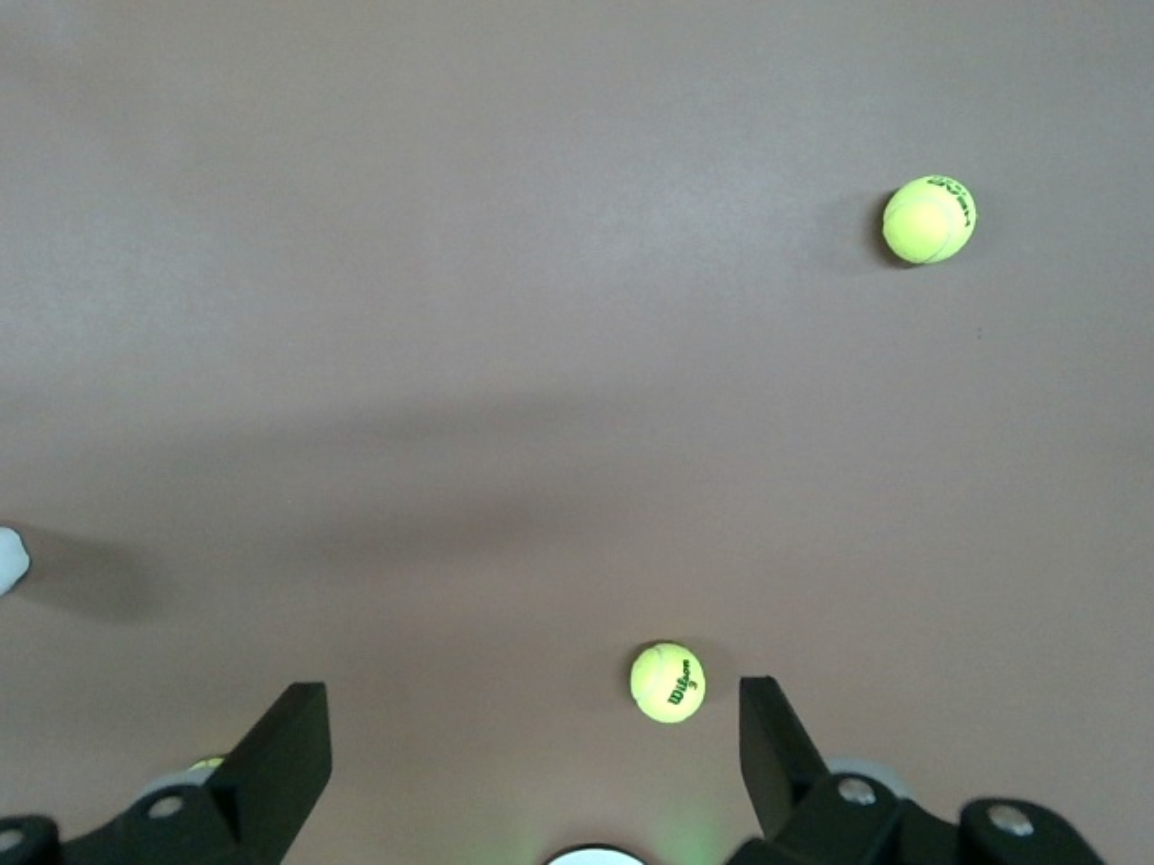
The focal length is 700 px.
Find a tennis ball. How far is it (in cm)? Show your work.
Pixel: (931, 215)
Endpoints: (930, 175), (930, 262)
Size in pixels = 262 - 175 = 87 px
True size ≈ 6.5 cm
Depth = focal length * true size / size in pixels = 700 * 6.5 / 87 = 52.3 cm
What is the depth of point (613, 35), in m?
0.557
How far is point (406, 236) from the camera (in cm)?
59.4
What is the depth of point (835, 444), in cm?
62.0
